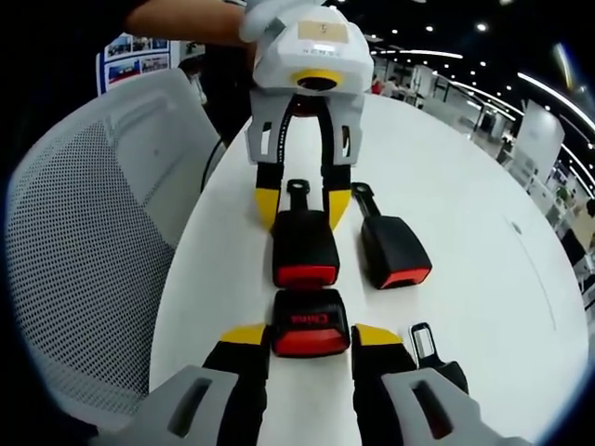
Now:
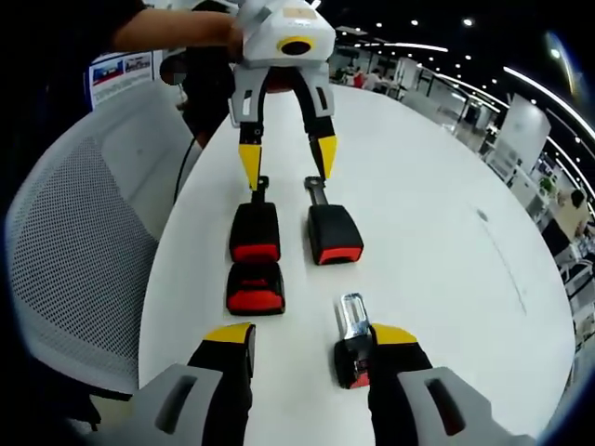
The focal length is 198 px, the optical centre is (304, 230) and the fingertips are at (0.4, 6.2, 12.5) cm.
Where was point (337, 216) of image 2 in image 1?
[398, 230]
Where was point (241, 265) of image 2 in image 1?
[289, 292]
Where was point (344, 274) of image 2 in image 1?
[408, 299]
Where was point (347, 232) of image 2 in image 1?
[413, 251]
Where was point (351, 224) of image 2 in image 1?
[415, 241]
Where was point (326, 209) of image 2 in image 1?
[384, 222]
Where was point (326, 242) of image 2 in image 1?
[393, 263]
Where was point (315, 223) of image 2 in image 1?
[375, 239]
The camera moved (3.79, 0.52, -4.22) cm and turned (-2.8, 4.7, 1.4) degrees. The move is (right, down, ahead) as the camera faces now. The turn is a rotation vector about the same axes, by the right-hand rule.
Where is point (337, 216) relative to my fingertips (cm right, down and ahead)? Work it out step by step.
Match in image 1: (398, 230)
Lens distortion: too large to triangulate
Depth by eye ~ 22.0 cm
Right of the camera = (x - centre x) * depth / focal length = (337 - 304) * 22.0 / 198 = 3.7 cm
Down from the camera = (y - centre y) * depth / focal length = (216 - 230) * 22.0 / 198 = -1.6 cm
Offset = (right, down, depth) - fingertips = (3.7, -1.6, 22.0) - (0.4, 6.2, 12.5) = (3.3, -7.8, 9.5) cm
Between the fingers? no
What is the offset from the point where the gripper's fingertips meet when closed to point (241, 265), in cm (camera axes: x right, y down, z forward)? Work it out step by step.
Match in image 1: (289, 292)
Lens distortion: too large to triangulate
Depth by eye ~ 17.3 cm
Right of the camera ~ -5.8 cm
Down from the camera ~ 3.2 cm
Offset = (right, down, depth) - fingertips = (-5.8, 3.2, 17.3) - (0.4, 6.2, 12.5) = (-6.2, -3.0, 4.8) cm
Between the fingers? no
